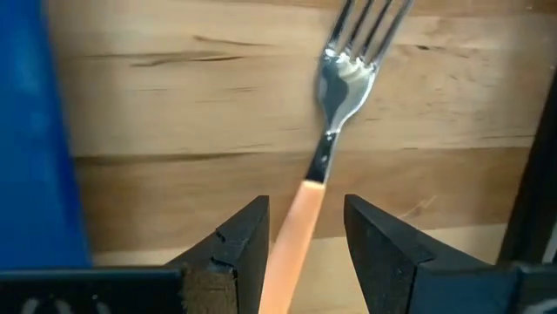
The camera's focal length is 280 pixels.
Compute the depth of the spot at (365, 176) in camera coordinates.
[A] 227mm
[B] 135mm
[C] 48mm
[D] 81mm
-> [B] 135mm
In terms of distance from the camera, by what margin does the spot at (207, 114) exceed the spot at (466, 266)?
[A] 30mm
[B] 8mm
[C] 16mm
[D] 57mm
-> [D] 57mm
More than 50mm between the camera and the spot at (139, 205)?
[A] No
[B] Yes
-> [B] Yes
